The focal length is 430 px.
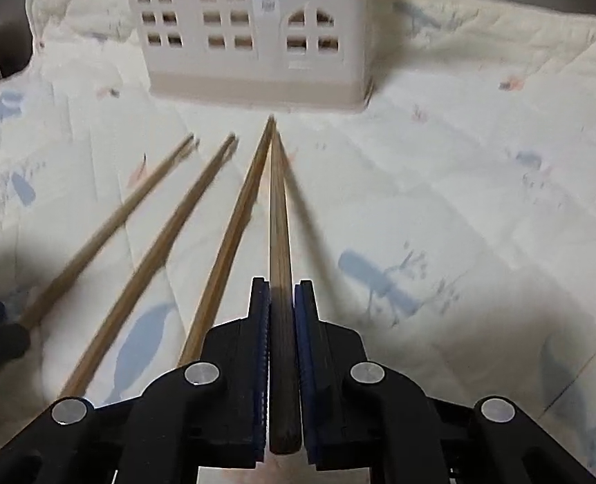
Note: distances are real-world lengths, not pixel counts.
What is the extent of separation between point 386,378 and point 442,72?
0.325 metres

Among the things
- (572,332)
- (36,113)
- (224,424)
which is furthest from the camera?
(36,113)

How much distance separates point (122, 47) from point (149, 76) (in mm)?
69

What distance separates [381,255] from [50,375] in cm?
17.3

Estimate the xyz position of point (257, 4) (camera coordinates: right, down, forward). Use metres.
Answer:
(-0.026, -0.159, 0.253)

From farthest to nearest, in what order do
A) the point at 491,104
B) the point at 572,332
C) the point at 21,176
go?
the point at 491,104
the point at 21,176
the point at 572,332

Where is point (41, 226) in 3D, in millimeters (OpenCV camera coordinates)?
(-165, -5, 239)

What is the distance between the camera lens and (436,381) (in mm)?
164

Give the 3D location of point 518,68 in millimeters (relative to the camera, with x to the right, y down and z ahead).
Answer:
(201, -149, 322)

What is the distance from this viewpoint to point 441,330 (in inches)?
7.09

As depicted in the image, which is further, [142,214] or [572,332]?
[142,214]

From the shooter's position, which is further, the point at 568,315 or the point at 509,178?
the point at 509,178

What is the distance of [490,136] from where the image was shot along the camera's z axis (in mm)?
274

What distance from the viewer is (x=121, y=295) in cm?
20.0

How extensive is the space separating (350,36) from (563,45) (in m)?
0.218

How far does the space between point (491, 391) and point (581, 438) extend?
4.8 centimetres

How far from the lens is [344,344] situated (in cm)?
9.3

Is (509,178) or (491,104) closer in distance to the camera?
(509,178)

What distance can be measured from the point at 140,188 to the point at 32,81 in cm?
25.3

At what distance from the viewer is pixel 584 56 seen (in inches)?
11.86

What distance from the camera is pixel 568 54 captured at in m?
0.306

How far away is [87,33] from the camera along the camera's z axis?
0.390 m

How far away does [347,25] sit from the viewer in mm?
255
